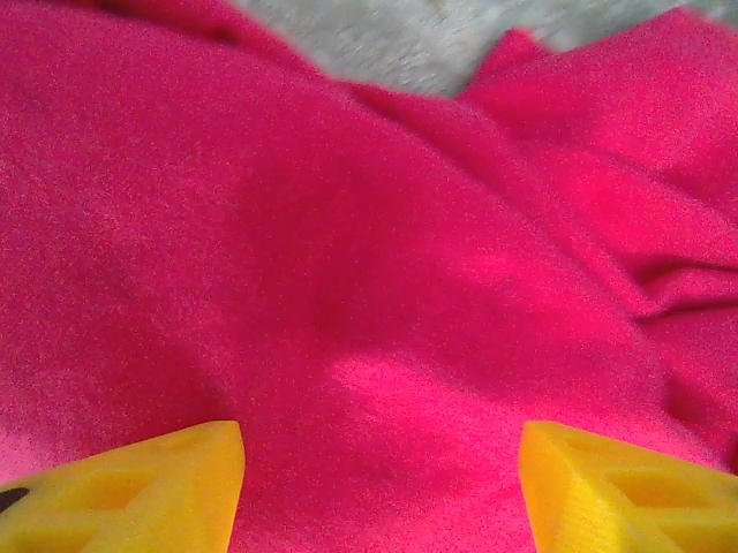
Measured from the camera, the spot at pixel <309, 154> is 11.7cm away.
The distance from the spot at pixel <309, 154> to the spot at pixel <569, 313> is 8.6cm.
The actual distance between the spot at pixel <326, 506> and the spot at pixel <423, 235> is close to 7.4cm.
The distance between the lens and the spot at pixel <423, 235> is 12.1cm.
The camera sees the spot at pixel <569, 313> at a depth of 13.1cm.
